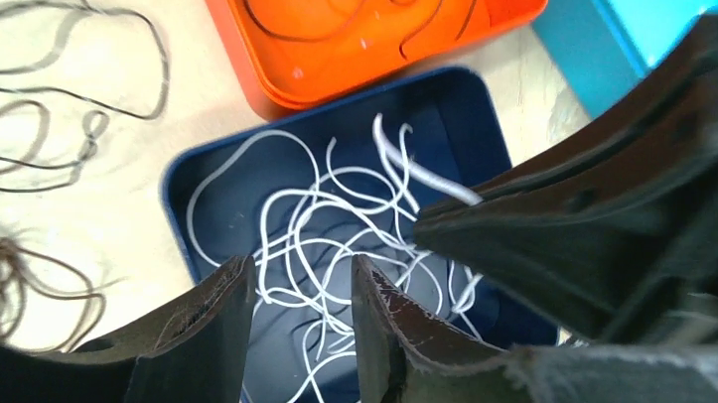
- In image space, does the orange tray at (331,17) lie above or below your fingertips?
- Above.
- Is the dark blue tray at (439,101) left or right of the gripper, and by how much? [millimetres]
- Right 86mm.
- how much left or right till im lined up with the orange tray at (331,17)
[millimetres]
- Right 12mm.
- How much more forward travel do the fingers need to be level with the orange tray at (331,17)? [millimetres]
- 185mm.
